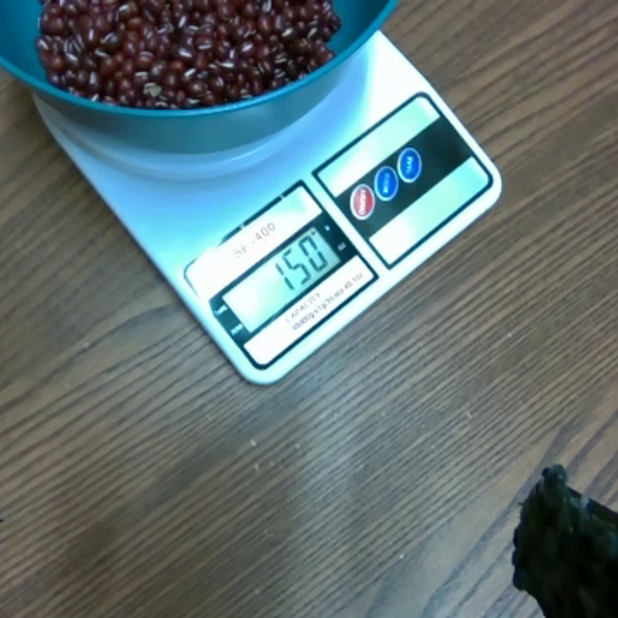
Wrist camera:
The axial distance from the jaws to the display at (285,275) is 0.156 meters.
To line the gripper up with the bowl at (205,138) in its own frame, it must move 0.040 meters up.
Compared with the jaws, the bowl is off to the left.
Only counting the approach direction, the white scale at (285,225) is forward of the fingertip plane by 0.167 meters.
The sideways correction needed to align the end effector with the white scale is 0.009 meters right.
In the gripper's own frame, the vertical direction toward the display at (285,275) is down.
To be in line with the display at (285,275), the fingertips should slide 0.008 meters right.
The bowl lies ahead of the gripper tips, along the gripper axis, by 0.137 meters.
